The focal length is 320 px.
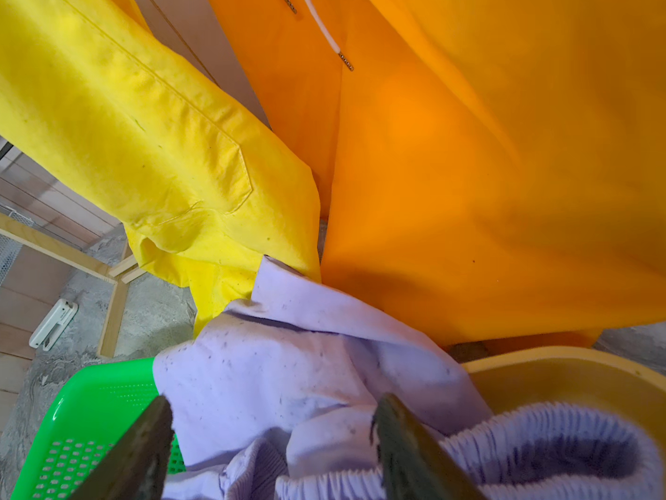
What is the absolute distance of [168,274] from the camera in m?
0.414

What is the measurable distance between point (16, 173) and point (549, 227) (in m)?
0.896

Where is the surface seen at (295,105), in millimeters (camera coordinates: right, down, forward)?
(-43, -149, 339)

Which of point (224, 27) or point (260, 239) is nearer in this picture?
point (260, 239)

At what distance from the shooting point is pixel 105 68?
129 mm

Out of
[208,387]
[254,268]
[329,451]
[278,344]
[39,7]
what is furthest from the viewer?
[254,268]

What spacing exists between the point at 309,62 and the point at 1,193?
0.791 meters

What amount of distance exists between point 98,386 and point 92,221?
1.790 ft

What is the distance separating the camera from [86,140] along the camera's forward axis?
6.50 inches

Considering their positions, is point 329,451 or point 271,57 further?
point 271,57

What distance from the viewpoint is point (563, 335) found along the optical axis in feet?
0.695

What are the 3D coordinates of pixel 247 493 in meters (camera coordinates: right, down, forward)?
(-0.054, 0.138, 0.193)

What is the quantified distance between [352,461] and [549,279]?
0.483ft

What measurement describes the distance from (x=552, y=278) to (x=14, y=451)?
809mm

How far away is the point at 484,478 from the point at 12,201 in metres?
0.956

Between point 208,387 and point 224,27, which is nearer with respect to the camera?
point 208,387

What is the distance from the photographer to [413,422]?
86 mm

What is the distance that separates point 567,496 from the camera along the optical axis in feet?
0.458

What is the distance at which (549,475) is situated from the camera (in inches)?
6.86

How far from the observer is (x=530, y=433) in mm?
158

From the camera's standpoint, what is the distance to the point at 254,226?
21.8cm

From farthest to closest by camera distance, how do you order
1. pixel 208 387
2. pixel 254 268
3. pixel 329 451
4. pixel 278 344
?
pixel 254 268 → pixel 208 387 → pixel 278 344 → pixel 329 451

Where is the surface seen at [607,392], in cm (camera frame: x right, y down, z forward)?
(14.1, 7.0, 20.0)
